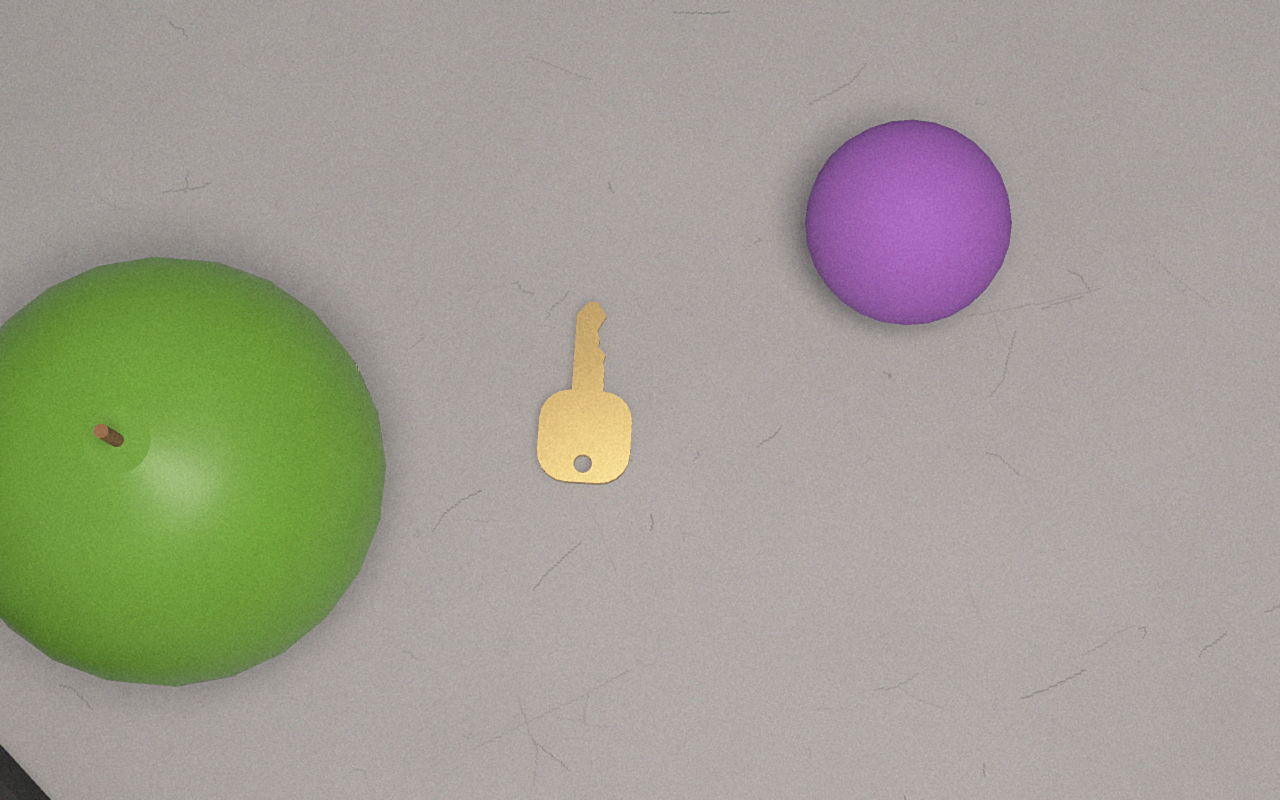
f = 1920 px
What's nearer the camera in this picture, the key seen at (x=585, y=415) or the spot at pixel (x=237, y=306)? The spot at pixel (x=237, y=306).
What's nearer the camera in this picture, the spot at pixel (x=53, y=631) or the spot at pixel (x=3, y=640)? The spot at pixel (x=53, y=631).
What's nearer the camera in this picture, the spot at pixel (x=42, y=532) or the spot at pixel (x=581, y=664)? The spot at pixel (x=42, y=532).
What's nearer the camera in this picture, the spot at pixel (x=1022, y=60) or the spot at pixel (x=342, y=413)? The spot at pixel (x=342, y=413).
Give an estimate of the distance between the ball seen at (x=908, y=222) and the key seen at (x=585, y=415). 82 millimetres.
